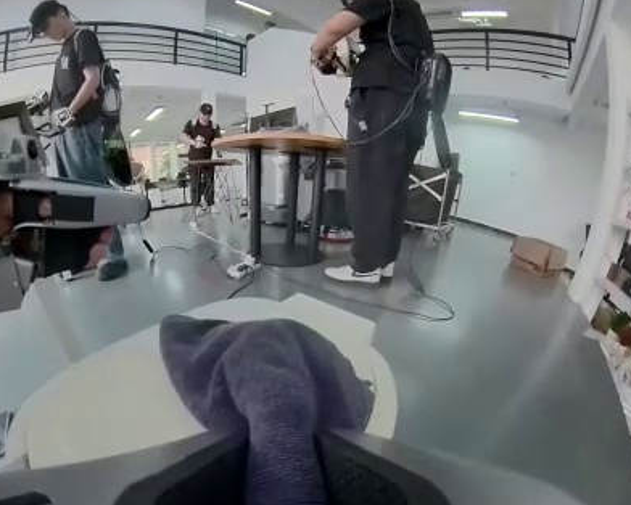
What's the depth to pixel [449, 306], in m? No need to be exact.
I'd say 1.21 metres.

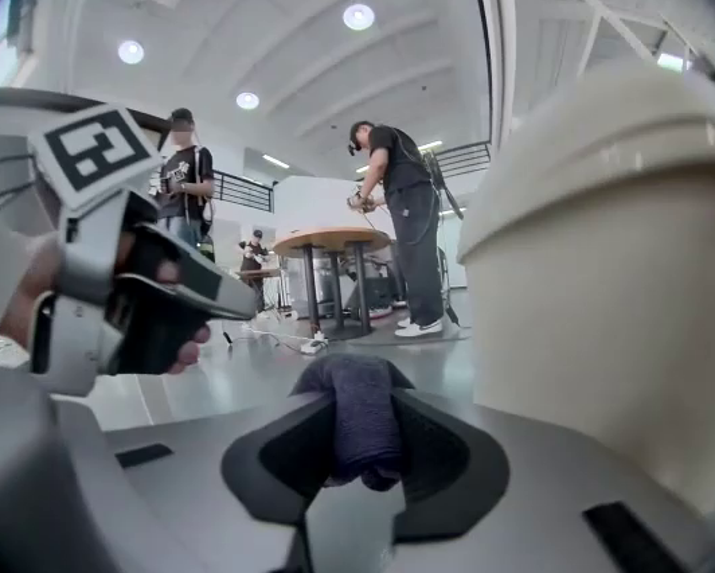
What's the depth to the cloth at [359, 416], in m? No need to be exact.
I'd say 0.08 metres.

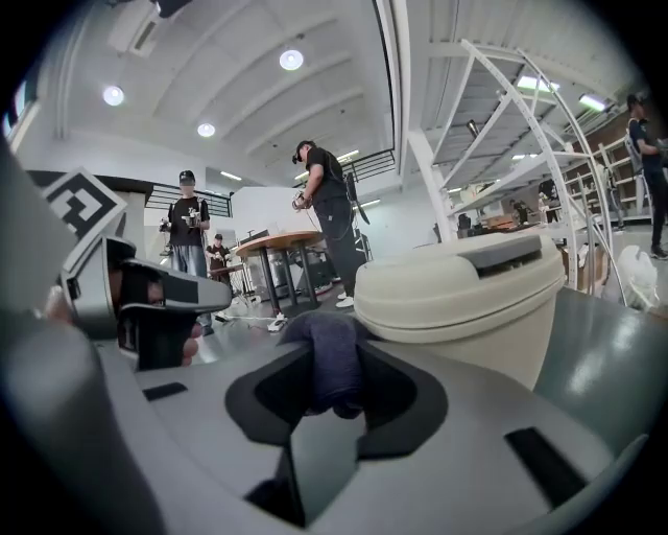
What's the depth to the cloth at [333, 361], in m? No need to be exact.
I'd say 0.09 metres.

